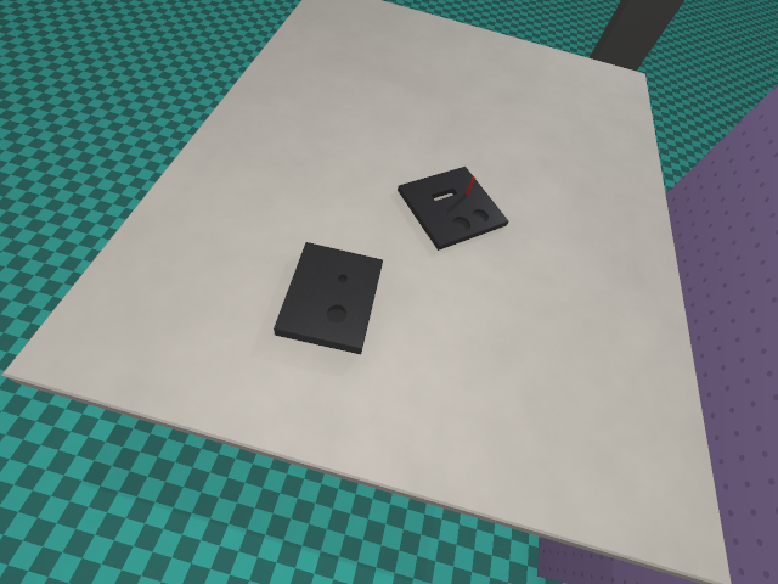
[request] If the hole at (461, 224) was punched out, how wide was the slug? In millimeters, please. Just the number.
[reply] 23
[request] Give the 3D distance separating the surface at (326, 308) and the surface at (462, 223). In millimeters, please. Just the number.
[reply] 202
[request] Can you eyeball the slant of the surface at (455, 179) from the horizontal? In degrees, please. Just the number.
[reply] 0
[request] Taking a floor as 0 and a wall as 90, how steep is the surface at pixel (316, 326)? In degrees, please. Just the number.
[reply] 0
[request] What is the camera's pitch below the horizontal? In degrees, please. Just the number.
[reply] 59
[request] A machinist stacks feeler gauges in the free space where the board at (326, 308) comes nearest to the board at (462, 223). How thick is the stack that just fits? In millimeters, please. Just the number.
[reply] 71
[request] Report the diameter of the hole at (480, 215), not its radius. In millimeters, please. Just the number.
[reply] 21
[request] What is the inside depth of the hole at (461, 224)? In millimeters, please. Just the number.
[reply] 4
